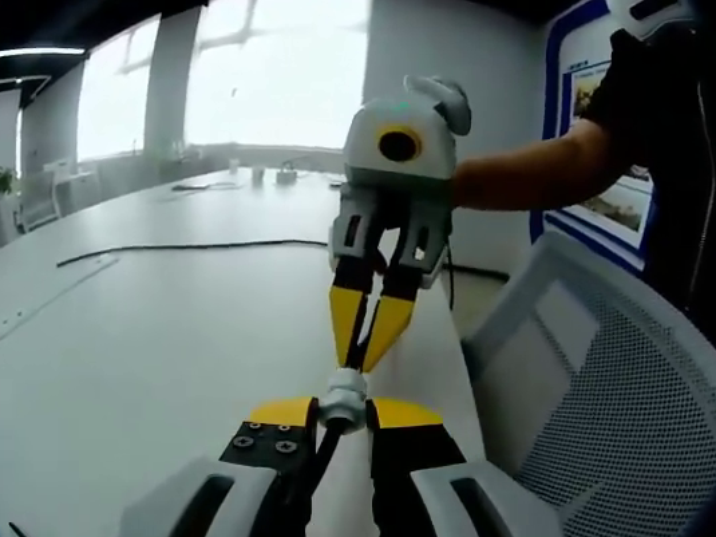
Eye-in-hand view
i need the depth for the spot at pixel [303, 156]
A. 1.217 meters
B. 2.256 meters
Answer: B
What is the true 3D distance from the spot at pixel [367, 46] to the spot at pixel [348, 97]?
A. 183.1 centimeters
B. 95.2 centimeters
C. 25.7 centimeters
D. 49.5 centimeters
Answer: D
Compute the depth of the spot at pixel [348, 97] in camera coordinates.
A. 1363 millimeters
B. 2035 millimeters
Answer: B
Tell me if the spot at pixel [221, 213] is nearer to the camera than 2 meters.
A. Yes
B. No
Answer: A
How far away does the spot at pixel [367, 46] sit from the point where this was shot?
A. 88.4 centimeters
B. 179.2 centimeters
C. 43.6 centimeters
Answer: B
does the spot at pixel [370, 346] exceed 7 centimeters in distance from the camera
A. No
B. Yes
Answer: B
